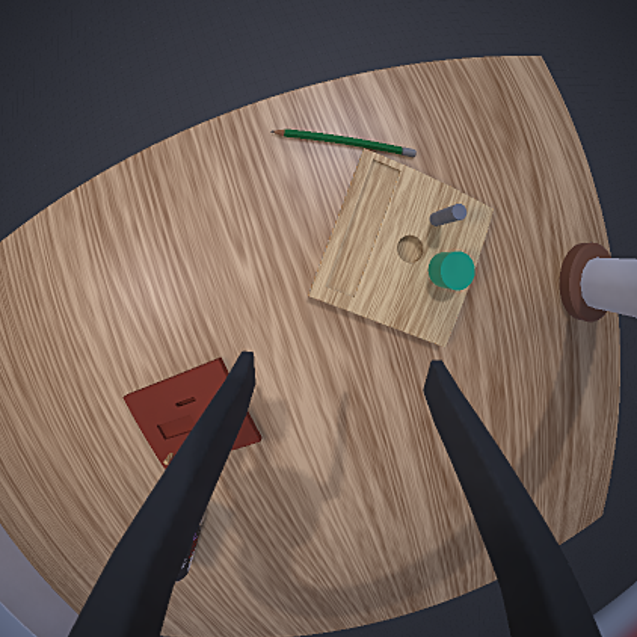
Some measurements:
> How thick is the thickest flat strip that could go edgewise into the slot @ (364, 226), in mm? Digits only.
26
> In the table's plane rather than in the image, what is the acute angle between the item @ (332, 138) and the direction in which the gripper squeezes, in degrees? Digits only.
5
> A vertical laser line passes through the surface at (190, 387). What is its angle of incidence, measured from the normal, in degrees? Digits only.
0
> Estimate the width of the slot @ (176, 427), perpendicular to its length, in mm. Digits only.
18
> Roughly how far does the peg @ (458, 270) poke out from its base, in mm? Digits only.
29
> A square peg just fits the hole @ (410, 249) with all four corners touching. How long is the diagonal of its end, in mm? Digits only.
24
